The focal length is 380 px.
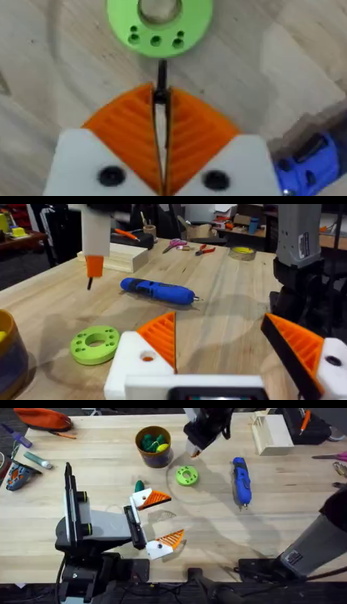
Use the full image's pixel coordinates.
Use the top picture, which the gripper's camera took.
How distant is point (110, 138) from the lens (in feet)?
0.533

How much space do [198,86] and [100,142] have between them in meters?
0.215

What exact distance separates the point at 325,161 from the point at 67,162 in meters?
0.284

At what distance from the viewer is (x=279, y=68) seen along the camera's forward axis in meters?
0.360

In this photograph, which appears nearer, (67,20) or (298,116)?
(67,20)

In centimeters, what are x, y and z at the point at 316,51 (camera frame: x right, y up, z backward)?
(13.1, 4.3, -35.3)

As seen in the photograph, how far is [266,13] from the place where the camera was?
0.335m

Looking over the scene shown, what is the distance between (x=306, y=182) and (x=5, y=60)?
306 millimetres

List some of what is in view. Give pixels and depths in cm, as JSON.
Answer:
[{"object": "thin dark screw", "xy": [160, 93], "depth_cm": 18.7}]

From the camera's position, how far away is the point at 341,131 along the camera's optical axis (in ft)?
1.181

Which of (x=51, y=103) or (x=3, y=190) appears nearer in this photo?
(x=51, y=103)

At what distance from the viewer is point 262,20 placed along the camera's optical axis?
338 millimetres

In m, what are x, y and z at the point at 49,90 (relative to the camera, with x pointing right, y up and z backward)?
(-0.120, 0.007, -0.361)

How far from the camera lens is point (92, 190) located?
13.5 centimetres

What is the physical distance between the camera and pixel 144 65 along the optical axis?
13.90 inches

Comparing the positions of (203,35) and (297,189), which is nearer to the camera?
(203,35)

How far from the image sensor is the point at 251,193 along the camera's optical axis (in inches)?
5.28

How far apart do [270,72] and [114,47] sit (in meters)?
0.147
